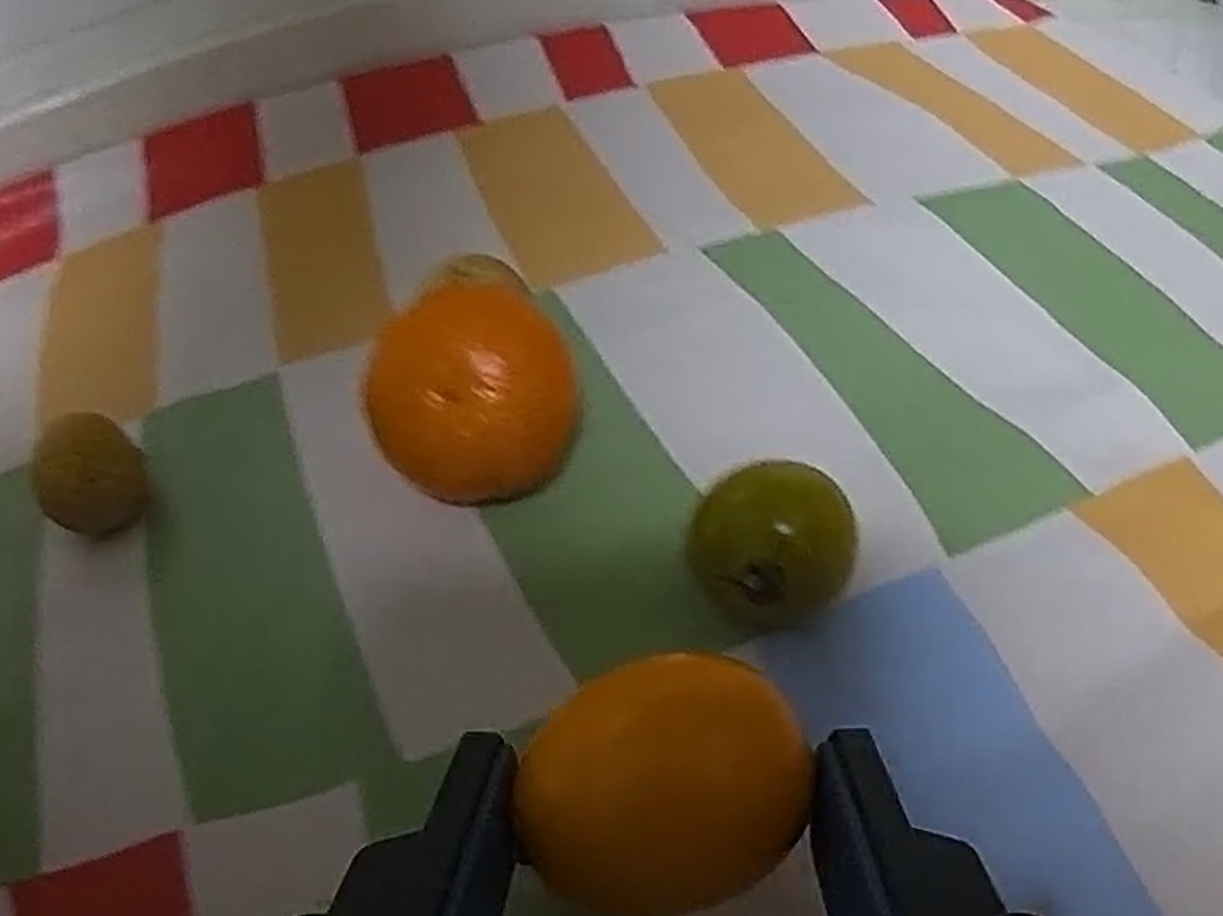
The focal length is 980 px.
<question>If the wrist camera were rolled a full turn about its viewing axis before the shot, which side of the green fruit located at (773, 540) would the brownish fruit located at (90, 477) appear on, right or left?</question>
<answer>left</answer>
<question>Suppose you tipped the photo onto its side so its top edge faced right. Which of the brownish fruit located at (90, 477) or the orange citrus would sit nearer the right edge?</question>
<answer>the brownish fruit</answer>
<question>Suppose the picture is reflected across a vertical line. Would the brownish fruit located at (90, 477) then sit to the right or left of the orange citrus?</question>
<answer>right</answer>
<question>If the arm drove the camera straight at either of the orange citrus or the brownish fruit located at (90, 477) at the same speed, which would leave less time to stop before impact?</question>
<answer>the orange citrus</answer>
